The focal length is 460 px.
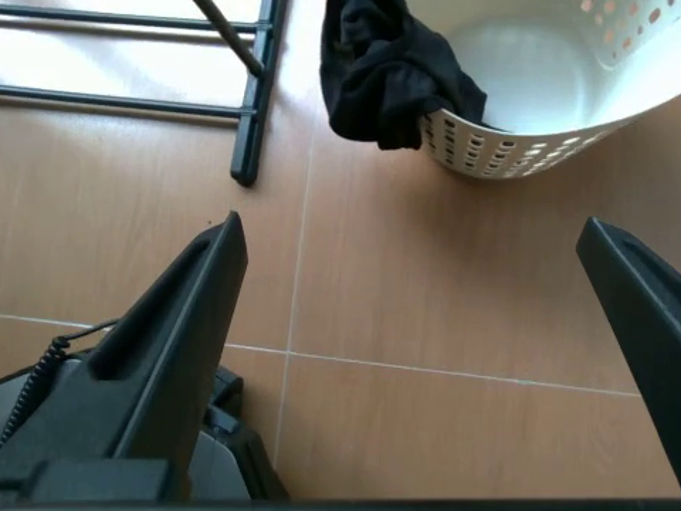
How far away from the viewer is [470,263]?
732mm

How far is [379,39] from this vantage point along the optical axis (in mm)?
479

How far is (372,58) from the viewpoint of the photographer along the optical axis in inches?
18.50

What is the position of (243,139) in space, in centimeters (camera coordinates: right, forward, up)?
(-16.1, 79.6, 19.5)

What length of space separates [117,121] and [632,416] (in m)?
1.005

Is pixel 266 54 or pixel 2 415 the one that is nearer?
pixel 2 415

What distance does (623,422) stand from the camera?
66.2 cm

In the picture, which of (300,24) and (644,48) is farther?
(300,24)

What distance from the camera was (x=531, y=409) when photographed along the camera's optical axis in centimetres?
68.9

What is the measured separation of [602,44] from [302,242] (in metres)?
0.564

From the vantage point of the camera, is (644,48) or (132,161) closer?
(644,48)

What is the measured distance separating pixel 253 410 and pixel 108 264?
14.42 inches

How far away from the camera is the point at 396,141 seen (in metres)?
0.558

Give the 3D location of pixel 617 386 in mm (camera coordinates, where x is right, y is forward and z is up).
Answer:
(428, 669, -203)

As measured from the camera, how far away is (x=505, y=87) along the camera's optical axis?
0.747 meters

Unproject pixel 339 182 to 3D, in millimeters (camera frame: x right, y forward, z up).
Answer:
(2, 788, 123)

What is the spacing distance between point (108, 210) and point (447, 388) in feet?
2.190

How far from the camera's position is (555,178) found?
72.0cm

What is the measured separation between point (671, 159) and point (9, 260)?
1155 millimetres

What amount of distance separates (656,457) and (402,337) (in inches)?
16.67

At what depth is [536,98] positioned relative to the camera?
73.2 cm
